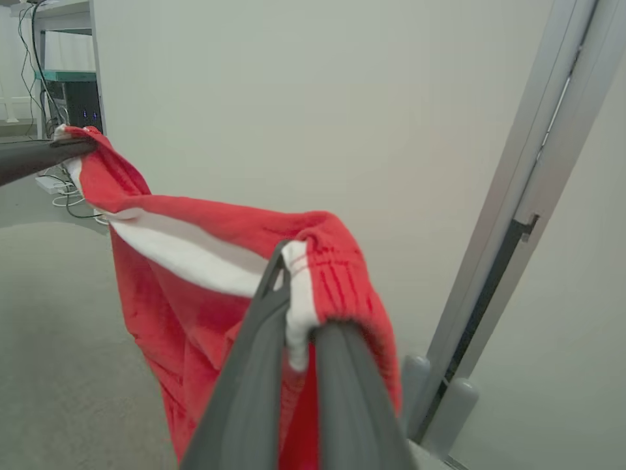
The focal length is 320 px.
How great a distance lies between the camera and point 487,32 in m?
0.341

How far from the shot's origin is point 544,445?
435mm

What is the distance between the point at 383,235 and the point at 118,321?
358 mm

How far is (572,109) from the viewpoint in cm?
32.2

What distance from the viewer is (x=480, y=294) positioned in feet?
1.434

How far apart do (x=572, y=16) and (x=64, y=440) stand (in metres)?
0.554

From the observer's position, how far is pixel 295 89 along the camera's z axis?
0.501 m

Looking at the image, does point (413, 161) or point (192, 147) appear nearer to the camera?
point (413, 161)

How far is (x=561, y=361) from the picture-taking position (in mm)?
394

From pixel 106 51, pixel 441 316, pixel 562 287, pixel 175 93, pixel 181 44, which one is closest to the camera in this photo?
pixel 562 287

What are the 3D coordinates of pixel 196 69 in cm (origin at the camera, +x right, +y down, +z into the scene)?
(-23.2, -33.1, 62.0)

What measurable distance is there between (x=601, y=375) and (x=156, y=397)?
0.482 metres

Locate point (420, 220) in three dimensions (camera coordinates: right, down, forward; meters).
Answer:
(0.148, -0.021, 0.446)

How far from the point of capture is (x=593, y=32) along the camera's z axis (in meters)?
0.295

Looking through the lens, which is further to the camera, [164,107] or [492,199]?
[164,107]

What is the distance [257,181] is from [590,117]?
48.6 centimetres

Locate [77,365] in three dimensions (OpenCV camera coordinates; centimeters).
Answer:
(-19.7, 10.9, 25.6)

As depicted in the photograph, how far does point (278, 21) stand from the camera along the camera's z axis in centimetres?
48.3

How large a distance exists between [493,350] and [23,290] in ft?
1.911

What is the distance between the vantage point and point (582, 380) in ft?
1.265

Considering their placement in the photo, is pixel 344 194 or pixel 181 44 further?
pixel 181 44

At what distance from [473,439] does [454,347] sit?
16.1 cm

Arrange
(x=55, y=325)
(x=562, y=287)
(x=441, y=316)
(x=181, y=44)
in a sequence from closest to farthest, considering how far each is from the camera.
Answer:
(x=55, y=325) → (x=562, y=287) → (x=441, y=316) → (x=181, y=44)
